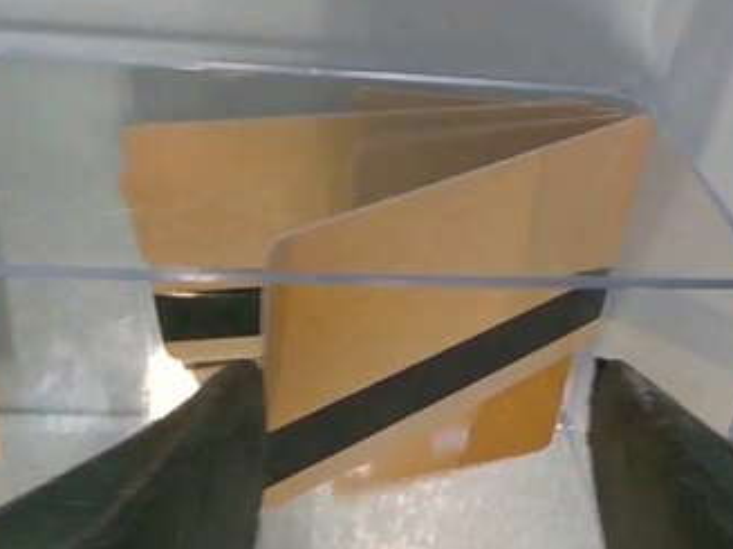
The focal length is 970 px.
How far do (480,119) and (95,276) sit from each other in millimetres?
81

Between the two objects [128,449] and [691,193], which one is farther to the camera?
[691,193]

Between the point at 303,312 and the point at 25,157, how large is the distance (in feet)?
0.22

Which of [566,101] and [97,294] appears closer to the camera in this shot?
[566,101]

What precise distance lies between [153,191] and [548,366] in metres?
0.08

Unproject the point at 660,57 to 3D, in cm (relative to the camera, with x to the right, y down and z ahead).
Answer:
(5.5, -4.1, 17.7)

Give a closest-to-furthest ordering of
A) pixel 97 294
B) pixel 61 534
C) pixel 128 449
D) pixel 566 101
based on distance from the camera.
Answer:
pixel 61 534
pixel 128 449
pixel 566 101
pixel 97 294

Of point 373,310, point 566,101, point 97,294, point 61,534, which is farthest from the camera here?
point 97,294

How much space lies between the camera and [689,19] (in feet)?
0.57

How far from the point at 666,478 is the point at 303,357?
2.92 inches

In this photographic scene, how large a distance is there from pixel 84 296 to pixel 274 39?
69mm

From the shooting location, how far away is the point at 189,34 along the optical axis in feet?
0.56

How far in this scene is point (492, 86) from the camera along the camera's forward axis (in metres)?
0.18

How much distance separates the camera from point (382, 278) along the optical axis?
15.5 cm

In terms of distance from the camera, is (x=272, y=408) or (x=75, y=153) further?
(x=75, y=153)

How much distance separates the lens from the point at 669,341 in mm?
201

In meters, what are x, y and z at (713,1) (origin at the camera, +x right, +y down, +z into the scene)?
(0.063, -0.050, 0.171)

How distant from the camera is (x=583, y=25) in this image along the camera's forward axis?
17.3 centimetres

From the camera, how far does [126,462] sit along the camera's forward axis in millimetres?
104

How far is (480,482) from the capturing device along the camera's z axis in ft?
0.80

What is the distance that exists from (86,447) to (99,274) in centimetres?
5.6

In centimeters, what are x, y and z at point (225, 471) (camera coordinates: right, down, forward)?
(-1.6, 2.2, 11.1)

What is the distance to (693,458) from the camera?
0.327 feet
